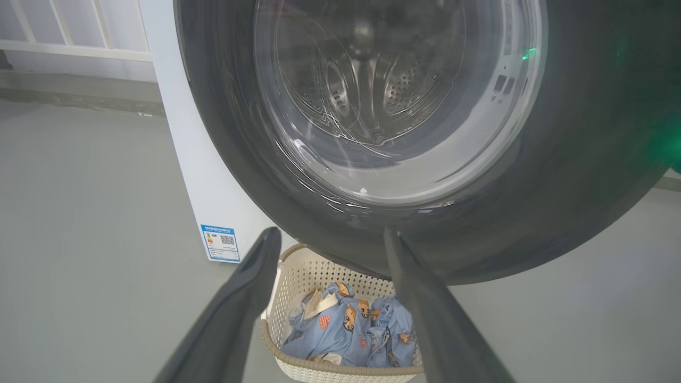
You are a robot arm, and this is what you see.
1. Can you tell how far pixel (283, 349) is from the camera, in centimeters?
I'd estimate 43.3 centimeters.
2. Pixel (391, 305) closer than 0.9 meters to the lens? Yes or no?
Yes
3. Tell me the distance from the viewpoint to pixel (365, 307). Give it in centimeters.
About 47.1 centimeters from the camera.
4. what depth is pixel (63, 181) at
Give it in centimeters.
Looks like 73.0 centimeters.
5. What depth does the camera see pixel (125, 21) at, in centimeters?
Maybe 94.2 centimeters.
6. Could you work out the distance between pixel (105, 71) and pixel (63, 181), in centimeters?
Roughly 67.3 centimeters in a straight line.
